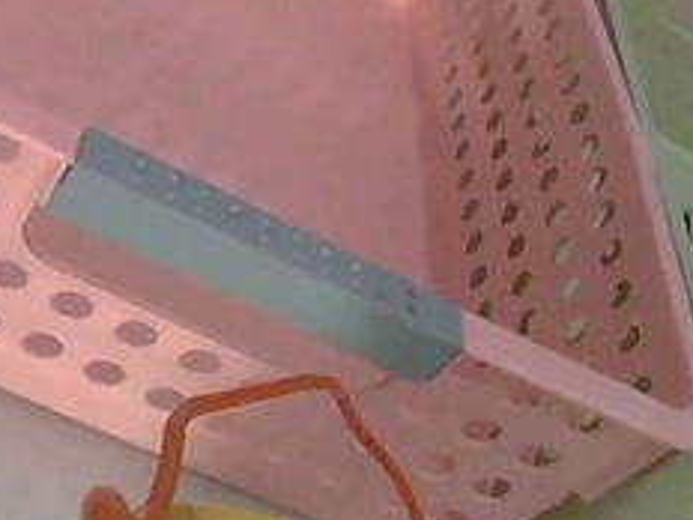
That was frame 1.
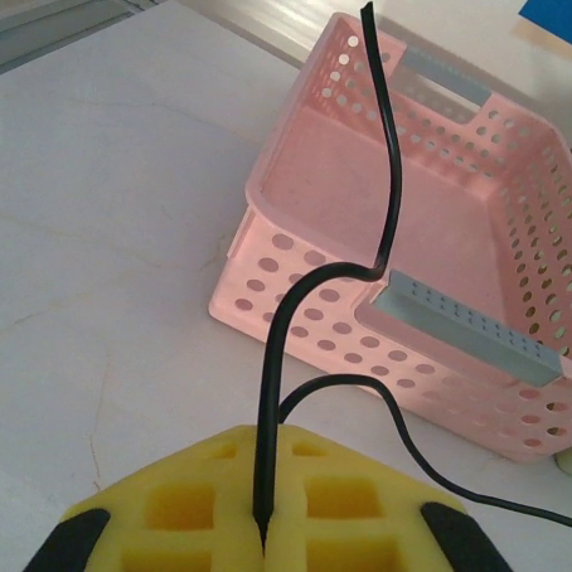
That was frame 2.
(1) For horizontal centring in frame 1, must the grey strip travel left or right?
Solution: Right
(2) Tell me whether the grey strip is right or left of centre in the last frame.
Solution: Right
